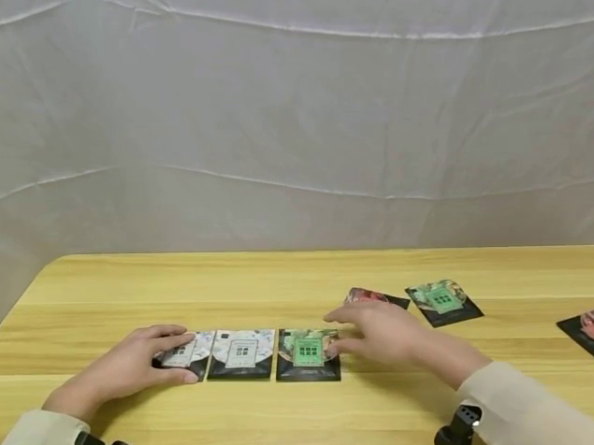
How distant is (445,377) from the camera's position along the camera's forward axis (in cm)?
43.4

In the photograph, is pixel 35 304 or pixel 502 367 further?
pixel 35 304

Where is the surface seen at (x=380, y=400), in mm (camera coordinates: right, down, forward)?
(99, 232, 505)

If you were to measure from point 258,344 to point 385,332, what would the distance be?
0.623ft

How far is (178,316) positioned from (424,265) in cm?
39.3

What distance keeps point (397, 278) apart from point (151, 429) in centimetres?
42.1

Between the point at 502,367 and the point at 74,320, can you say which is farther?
the point at 74,320

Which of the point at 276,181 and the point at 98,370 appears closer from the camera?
the point at 98,370

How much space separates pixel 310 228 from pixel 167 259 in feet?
0.82

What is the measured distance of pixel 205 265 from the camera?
2.414ft

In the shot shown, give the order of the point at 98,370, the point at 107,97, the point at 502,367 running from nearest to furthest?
the point at 502,367, the point at 98,370, the point at 107,97

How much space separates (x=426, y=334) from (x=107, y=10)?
0.55 metres

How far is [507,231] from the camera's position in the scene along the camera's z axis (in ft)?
2.44

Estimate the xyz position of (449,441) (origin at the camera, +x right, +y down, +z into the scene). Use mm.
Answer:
(149, 236, 411)

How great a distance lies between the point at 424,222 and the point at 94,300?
1.782 ft

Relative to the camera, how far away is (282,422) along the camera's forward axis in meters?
0.48

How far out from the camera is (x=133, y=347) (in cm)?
50.7

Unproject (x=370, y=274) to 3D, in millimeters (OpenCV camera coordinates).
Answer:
(119, 93, 707)

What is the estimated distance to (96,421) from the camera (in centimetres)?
50.4

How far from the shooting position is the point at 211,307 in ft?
2.17

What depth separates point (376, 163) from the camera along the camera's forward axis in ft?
2.21

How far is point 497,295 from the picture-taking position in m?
0.65

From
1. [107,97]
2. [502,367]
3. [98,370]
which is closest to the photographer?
[502,367]
